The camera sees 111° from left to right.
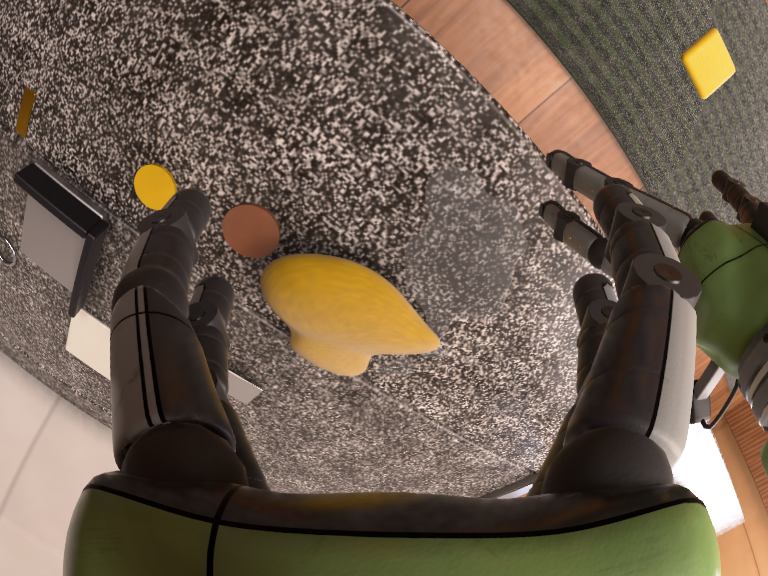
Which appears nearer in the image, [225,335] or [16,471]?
[225,335]

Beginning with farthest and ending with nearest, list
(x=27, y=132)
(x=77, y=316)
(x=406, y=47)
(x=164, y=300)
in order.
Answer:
(x=77, y=316) > (x=27, y=132) > (x=406, y=47) > (x=164, y=300)

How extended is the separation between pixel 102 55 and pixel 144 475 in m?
0.398

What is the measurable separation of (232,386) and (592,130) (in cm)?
129.8

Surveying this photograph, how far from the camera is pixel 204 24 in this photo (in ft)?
0.827

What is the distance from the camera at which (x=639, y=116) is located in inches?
41.96

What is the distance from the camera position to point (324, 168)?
333 millimetres

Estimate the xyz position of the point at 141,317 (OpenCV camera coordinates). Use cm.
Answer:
(-4.5, 0.5, 6.4)

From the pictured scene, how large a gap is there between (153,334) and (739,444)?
11.640 feet

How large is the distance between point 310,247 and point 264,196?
68 millimetres

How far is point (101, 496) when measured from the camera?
0.031m

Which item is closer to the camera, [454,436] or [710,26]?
[454,436]

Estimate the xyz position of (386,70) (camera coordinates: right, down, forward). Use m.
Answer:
(0.002, -0.171, 0.280)

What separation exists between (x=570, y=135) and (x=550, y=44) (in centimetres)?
32.1

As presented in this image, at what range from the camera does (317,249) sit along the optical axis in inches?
15.15

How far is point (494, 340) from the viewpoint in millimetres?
452

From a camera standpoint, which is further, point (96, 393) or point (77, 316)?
point (96, 393)

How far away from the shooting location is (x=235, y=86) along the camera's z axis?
28.7 centimetres

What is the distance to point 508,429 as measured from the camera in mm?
571

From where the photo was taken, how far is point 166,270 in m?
0.084

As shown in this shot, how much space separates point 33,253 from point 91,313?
0.404ft

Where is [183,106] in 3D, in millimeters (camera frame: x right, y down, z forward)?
(-178, -161, 296)

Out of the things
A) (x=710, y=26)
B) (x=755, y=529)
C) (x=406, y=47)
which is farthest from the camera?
(x=755, y=529)
